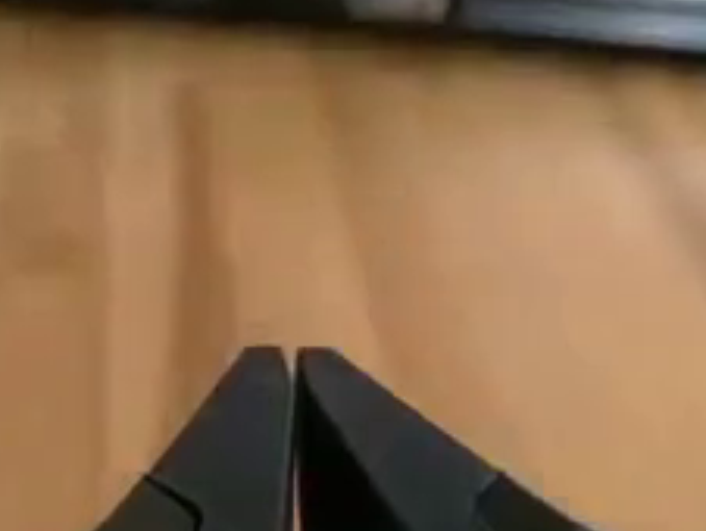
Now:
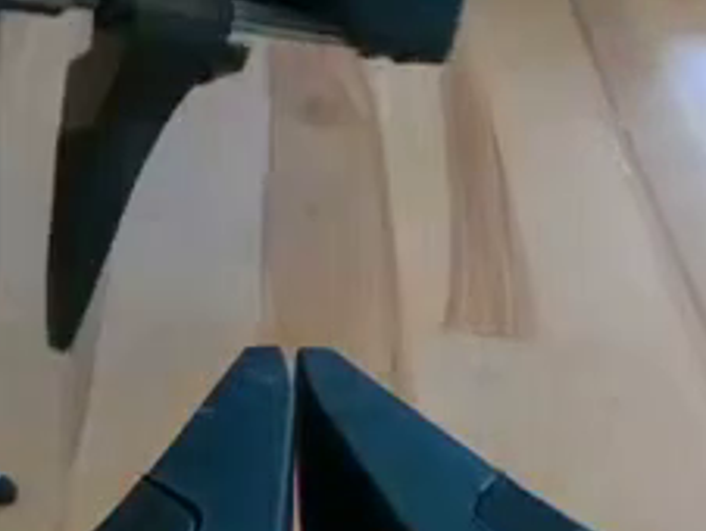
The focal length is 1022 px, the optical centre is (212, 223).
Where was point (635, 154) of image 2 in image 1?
[369, 249]
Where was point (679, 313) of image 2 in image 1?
hidden
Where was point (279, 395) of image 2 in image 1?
on the gripper
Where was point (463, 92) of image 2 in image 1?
[196, 200]
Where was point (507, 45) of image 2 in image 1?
[249, 146]
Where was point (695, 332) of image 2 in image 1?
hidden
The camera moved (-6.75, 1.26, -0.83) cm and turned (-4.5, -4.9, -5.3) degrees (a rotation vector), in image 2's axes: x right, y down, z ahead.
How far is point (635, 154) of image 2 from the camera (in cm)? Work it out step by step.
Same point in image 1: (369, 249)
Lens distortion: small
Without the rotation = (369, 249) rotated by (4.5, 4.9, 5.3) degrees = (461, 187)
Parallax in x = 461 - 635 = -174 px
Pixels from centre = 461 - 212 = 249 px
Depth = (focal length * move right - pixels from centre * move ahead) / parallax = (1022 * (-6.75) - 249 * (-0.83)) / (-174) = (-6898.5 - (-206.67)) / (-174) = -6691.83 / (-174) = 38.5 cm
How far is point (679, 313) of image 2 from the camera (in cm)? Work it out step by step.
Same point in image 1: hidden, so can't triangulate
Depth by eye: about 31.6 cm
